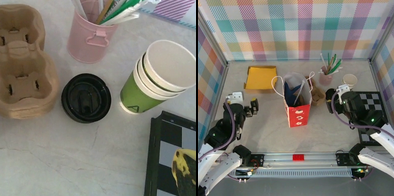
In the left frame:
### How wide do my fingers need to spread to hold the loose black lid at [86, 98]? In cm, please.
Approx. 9.0 cm

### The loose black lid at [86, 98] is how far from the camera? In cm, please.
Approx. 37.3 cm

